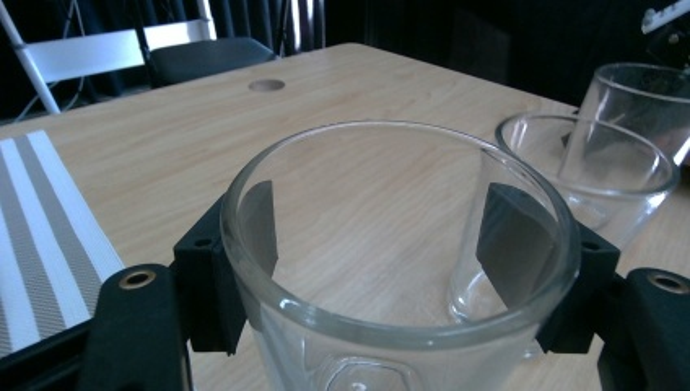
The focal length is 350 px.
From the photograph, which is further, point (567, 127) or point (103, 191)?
point (103, 191)

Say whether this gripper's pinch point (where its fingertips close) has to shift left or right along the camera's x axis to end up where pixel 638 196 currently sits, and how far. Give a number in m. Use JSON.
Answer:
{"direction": "right", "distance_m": 0.084}

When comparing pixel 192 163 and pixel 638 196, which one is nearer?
pixel 638 196

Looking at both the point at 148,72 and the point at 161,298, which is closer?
the point at 161,298

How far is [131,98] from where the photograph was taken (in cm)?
43.6

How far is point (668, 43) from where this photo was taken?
10.47 inches

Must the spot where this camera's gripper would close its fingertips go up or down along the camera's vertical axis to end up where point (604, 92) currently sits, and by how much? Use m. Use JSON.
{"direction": "up", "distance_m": 0.065}

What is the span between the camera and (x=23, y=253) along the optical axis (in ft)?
0.760

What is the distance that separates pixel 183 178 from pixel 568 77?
119.3cm

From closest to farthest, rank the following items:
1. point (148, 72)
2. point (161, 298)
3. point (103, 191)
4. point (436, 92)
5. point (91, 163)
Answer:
point (161, 298) < point (103, 191) < point (91, 163) < point (436, 92) < point (148, 72)

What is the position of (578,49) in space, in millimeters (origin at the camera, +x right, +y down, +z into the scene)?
(692, -433, 1039)

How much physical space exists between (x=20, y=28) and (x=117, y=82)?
381 mm

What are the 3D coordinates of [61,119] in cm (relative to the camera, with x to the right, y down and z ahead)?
(-31.2, -8.4, 38.5)

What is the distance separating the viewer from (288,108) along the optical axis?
0.418m

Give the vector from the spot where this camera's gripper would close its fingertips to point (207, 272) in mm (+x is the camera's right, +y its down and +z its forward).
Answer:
(-37, 8, -42)

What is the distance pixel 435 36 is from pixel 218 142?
133.7cm

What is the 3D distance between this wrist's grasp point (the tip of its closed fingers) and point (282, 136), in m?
0.272

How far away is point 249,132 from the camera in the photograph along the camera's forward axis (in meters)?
0.369

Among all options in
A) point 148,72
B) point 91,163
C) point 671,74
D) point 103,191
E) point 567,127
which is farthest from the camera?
point 148,72

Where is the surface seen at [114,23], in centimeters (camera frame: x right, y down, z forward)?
(-107.8, -80.5, 163.9)

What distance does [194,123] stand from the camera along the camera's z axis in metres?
0.384

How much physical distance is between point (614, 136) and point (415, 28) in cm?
151.7

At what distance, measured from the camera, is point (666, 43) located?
0.267 metres

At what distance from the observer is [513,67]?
123.3 centimetres

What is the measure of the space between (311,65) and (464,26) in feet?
3.505

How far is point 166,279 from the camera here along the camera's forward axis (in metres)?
0.066

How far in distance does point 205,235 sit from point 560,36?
1.310 metres
